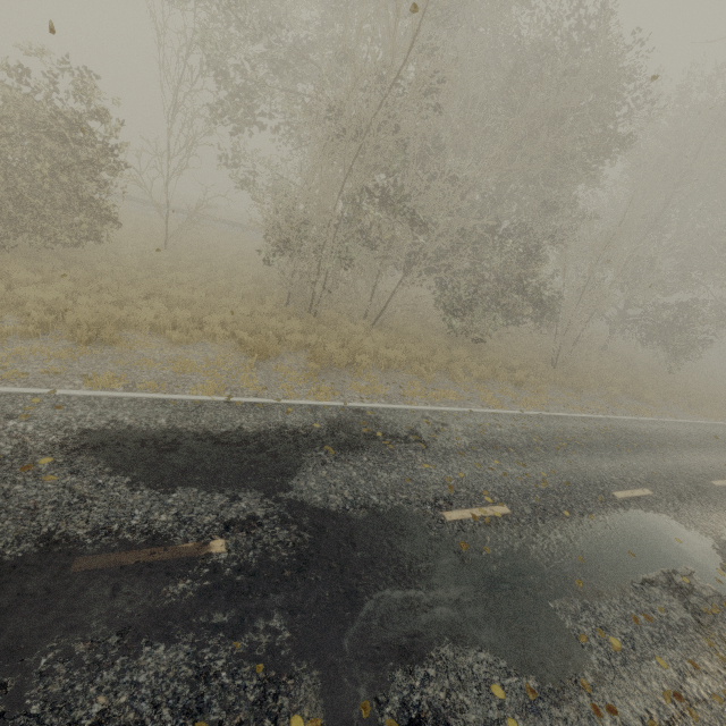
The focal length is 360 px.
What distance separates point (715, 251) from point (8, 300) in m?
30.8

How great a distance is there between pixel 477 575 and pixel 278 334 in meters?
9.01

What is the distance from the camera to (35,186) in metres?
10.9

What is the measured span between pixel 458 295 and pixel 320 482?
1216 centimetres

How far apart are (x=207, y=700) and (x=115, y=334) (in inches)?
309

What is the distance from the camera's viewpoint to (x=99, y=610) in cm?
351

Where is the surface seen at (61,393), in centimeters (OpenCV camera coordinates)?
(-523, 52, 630)

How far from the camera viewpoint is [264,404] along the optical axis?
25.6 feet

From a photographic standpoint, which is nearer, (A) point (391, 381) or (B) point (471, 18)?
(A) point (391, 381)

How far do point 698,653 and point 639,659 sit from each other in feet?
3.88

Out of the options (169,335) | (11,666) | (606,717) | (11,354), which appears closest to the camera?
(11,666)

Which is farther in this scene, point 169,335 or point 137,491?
point 169,335

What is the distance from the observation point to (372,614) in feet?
13.9

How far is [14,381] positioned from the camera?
21.1 ft

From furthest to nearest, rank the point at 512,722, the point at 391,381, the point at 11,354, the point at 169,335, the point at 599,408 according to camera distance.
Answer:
the point at 599,408 → the point at 391,381 → the point at 169,335 → the point at 11,354 → the point at 512,722

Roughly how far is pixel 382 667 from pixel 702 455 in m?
14.5

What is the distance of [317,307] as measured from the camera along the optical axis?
13945 millimetres

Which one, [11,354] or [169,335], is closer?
[11,354]

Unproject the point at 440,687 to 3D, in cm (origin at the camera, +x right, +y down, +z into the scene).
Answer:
(81, 339, 379)

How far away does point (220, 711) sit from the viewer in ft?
10.2

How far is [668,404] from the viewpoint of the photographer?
1908cm

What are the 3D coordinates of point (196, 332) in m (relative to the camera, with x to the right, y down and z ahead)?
(-4.56, -0.82, 9.96)

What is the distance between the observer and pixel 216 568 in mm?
4191
